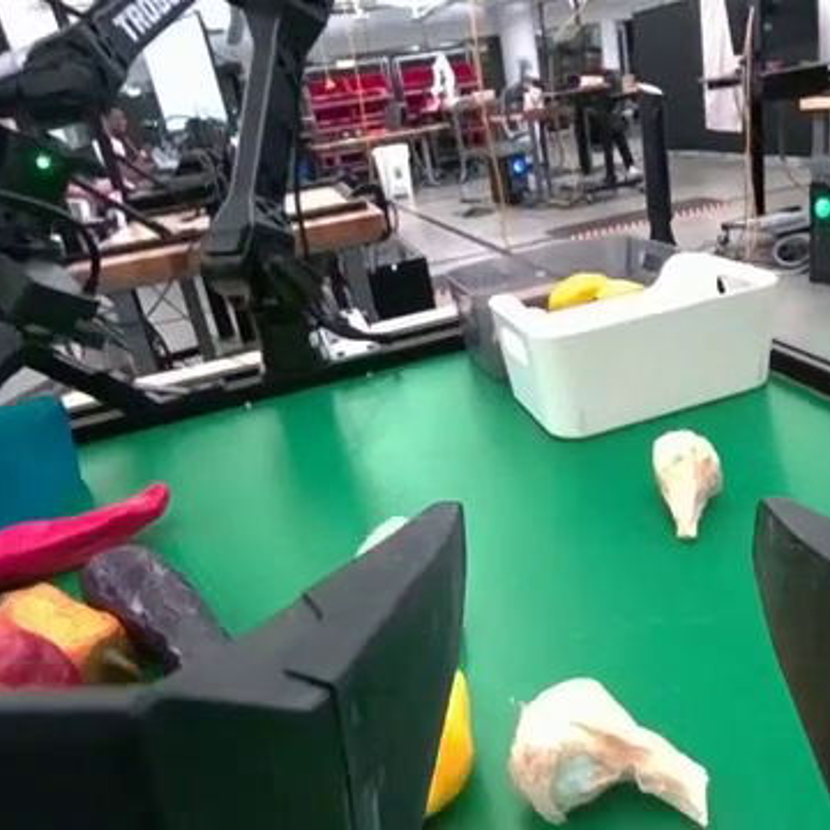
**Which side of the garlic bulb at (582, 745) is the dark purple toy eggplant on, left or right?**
Left.

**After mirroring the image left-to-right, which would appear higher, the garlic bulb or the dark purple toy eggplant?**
The dark purple toy eggplant.

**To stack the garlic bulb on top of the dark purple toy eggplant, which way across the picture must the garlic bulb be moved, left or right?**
Left.

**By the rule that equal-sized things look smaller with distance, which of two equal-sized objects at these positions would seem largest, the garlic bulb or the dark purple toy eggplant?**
The garlic bulb.

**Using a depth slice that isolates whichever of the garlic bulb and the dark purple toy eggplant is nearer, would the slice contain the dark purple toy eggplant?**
No.

